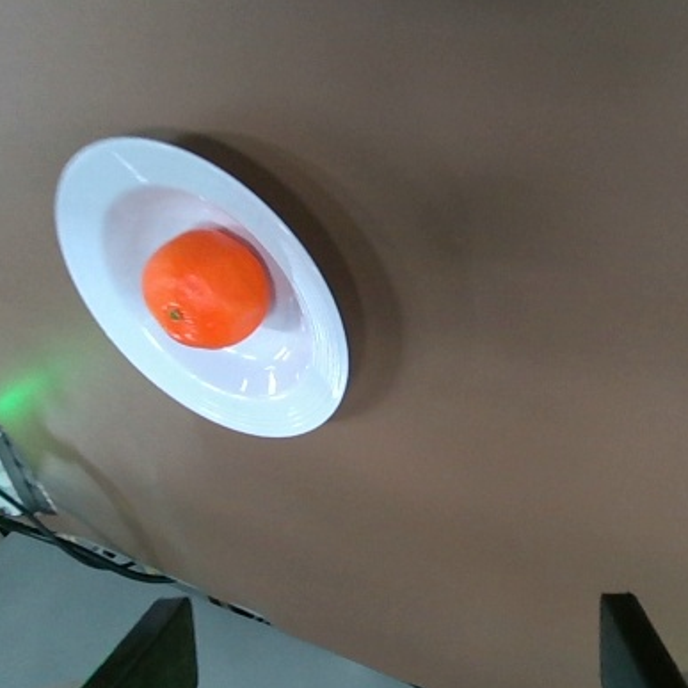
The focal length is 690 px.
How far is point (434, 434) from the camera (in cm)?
47.2
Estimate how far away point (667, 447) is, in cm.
39.1
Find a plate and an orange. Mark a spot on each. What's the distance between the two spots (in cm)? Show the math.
Plate: at (130, 192), depth ≈ 41.7 cm
Orange: at (205, 281), depth ≈ 40.0 cm
Difference in the image plane ≈ 7.7 cm
Depth difference = 41.7 - 40.0 = 1.7 cm
Total distance = √(difference in the image plane² + depth difference²) = √(7.7² + 1.7²) = 7.9 cm
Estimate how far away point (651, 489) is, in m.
0.42
